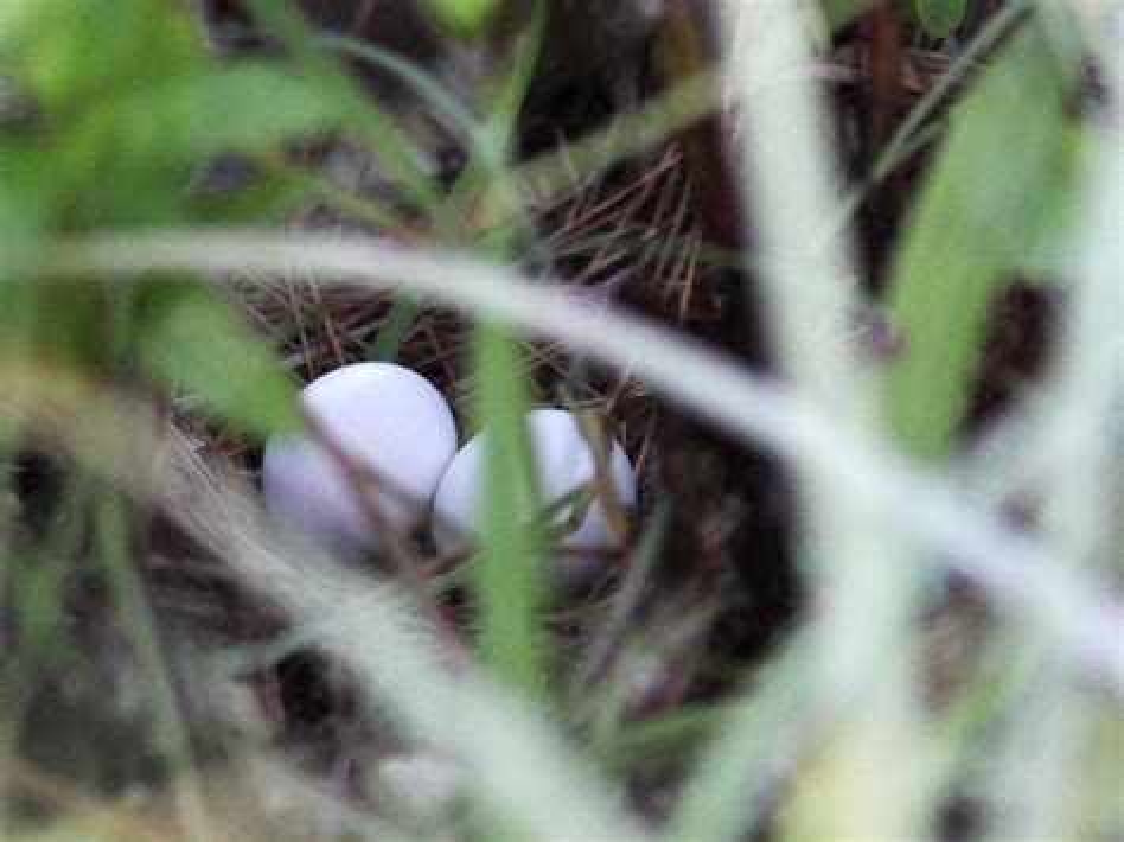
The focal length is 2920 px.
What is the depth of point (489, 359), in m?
0.349
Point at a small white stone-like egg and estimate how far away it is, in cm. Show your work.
Location: (553, 482)
Opposite edges: (435, 499), (631, 468)
Size in pixels = sqrt((631 - 435)^2 + (499 - 468)^2) = 198 px
Physical size ≈ 3.1 cm
Distance = focal length * physical size / size in pixels = 2920 * 3.1 / 198 = 45.7 cm
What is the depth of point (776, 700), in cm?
32.4
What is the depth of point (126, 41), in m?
0.330
